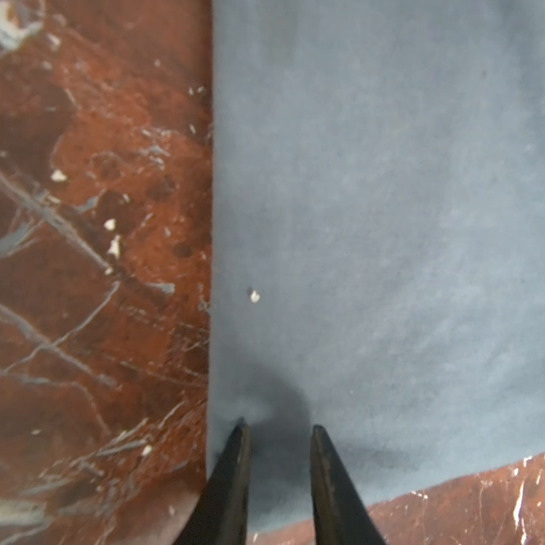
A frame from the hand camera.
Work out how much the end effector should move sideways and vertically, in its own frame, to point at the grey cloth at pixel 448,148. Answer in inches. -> It's 2.1 in to the right and 3.0 in up.
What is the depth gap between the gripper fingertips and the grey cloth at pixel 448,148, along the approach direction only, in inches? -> Close to 1.5 in.
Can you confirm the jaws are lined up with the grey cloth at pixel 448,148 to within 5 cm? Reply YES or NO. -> NO
